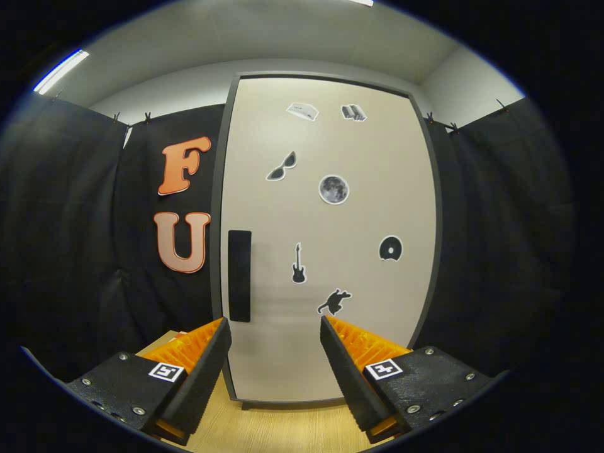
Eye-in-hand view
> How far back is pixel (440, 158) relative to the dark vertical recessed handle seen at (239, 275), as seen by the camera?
around 52.9 cm
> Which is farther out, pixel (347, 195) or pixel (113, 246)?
pixel (113, 246)
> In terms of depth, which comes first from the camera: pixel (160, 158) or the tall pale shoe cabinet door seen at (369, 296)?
the tall pale shoe cabinet door seen at (369, 296)
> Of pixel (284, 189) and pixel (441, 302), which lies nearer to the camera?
pixel (284, 189)
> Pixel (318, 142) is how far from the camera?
around 25.5 cm
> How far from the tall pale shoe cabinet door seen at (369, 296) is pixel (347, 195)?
around 15.6 cm
